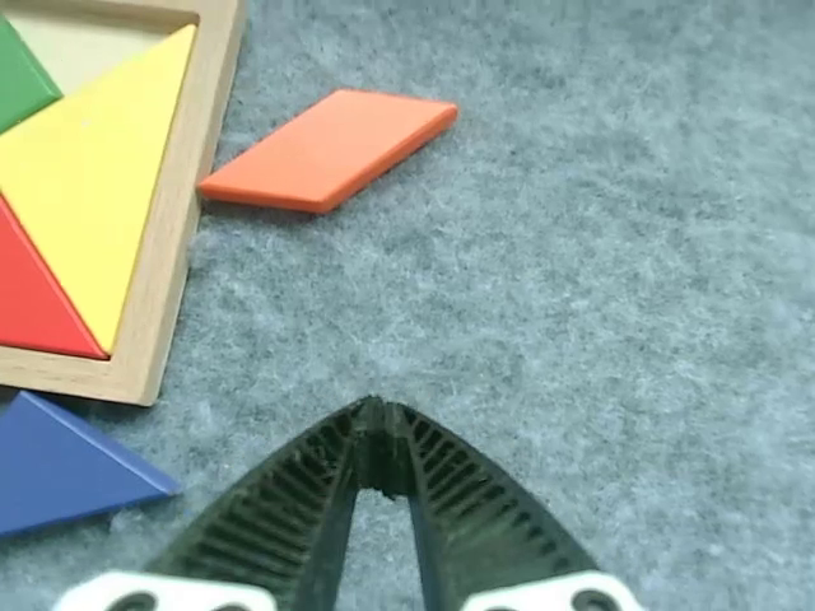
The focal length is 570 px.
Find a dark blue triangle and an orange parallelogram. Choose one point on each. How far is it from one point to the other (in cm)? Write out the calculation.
Dark blue triangle: at (57, 465), depth ≈ 13.9 cm
Orange parallelogram: at (327, 148), depth ≈ 15.8 cm
Offset in the image plane ≈ 10.2 cm
Depth offset = 15.8 − 13.9 = 1.9 cm
Total distance = √(offset in the image plane² + depth offset²) = √(10.2² + 1.9²) = 10.4 cm
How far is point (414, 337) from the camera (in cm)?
15.7
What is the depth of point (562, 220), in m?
0.166
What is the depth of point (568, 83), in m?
0.175
